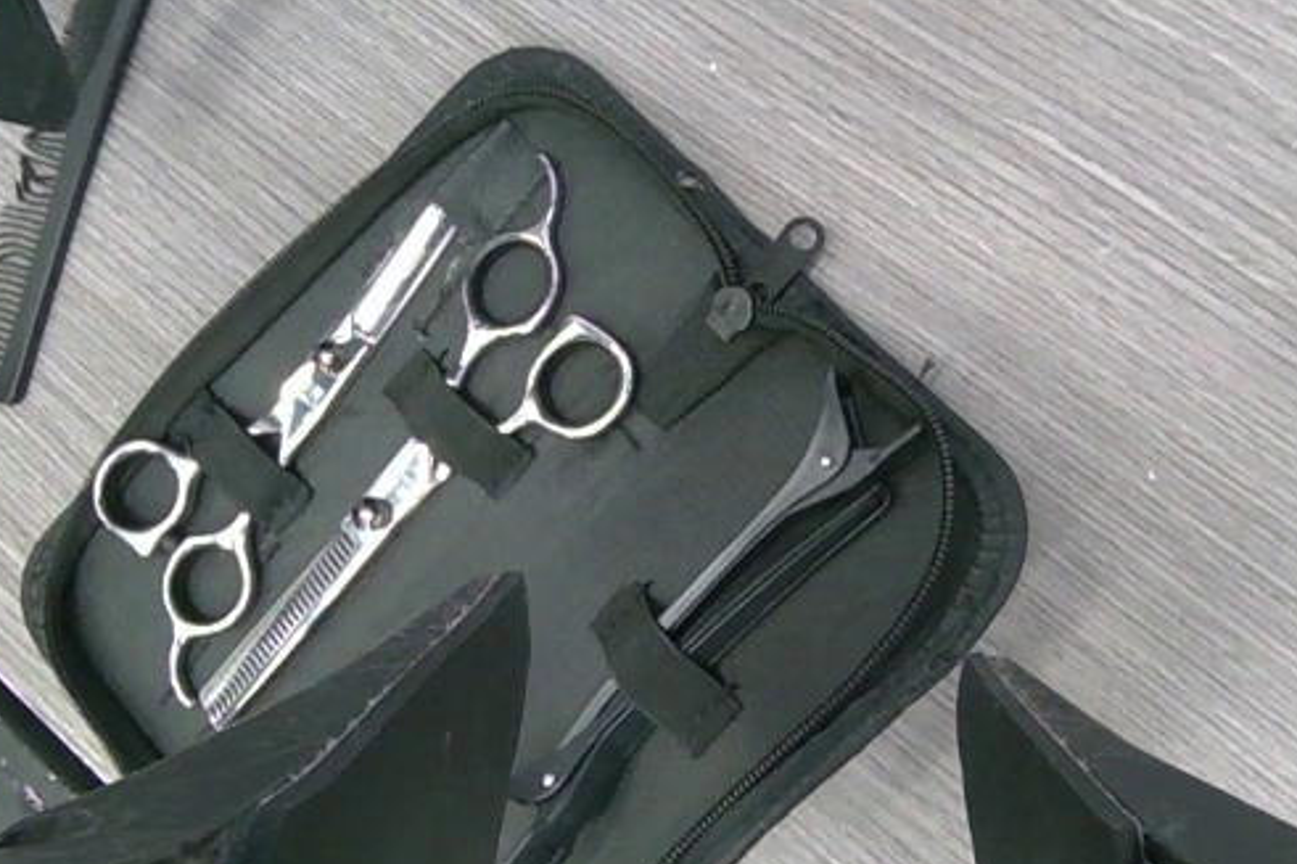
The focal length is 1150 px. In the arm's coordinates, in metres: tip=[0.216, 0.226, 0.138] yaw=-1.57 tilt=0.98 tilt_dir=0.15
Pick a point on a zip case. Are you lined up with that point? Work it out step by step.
Zip case: pixel (746, 632)
Spot straight below the gripper: (829, 661)
Error right in the image ≈ -0.019 m
Error up in the image ≈ 0.006 m
Image right, in the arm's axes = (cos(yaw), sin(yaw)) = (cos(-1.57), sin(-1.57)) = (0.001, -1.000)
Image up, in the arm's axes = (-sin(yaw), cos(yaw)) = (1.000, 0.001)
Move = error right × image right + error up × image up = -0.019 × (0.001, -1.000) + 0.006 × (1.000, 0.001) = (0.006, 0.019) m
Goal = tip + move = (0.216, 0.226) + (0.006, 0.019) = (0.222, 0.245) m
Distance to move = √(0.006² + 0.019²) = 0.01992 m
Lined up (within 0.02 m)? 0.01992 < 0.02, so yes
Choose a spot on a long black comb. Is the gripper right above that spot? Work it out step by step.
Long black comb: pixel (38, 217)
Spot straight below the gripper: (829, 661)
Error right in the image ≈ -0.230 m
Error up in the image ≈ 0.124 m
Image right, in the arm's axes = (cos(yaw), sin(yaw)) = (cos(-1.57), sin(-1.57)) = (0.001, -1.000)
Image up, in the arm's axes = (-sin(yaw), cos(yaw)) = (1.000, 0.001)
Move = error right × image right + error up × image up = -0.230 × (0.001, -1.000) + 0.124 × (1.000, 0.001) = (0.124, 0.230) m
Goal = tip + move = (0.216, 0.226) + (0.124, 0.230) = (0.340, 0.456) m
Distance to move = √(0.124² + 0.230²) = 0.261 m
Lined up (within 0.02 m)? 0.261 ≥ 0.02, so no
